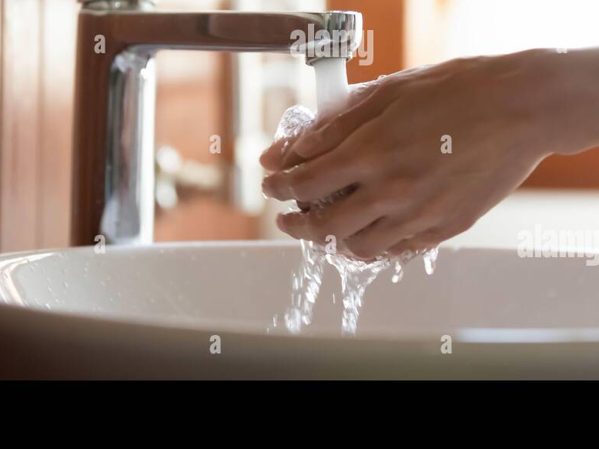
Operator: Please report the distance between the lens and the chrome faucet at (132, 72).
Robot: 0.826 m.
